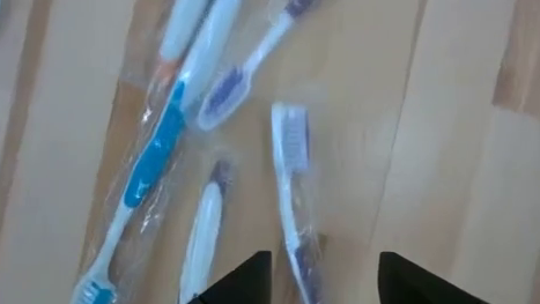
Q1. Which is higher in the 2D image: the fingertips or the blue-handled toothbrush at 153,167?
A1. In the 2D image, the blue-handled toothbrush at 153,167 appears higher than the fingertips.

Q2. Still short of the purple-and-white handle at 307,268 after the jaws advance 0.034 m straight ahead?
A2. Yes

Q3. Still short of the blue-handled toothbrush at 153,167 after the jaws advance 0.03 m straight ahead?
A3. Yes

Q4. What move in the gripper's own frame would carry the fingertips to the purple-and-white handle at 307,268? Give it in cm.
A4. The gripper should go 0.3 cm to the left, 3.5 cm down and 5.9 cm forward.

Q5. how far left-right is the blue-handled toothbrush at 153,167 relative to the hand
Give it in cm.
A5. Close to 7.2 cm to the left.

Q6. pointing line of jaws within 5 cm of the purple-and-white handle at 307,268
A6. Yes

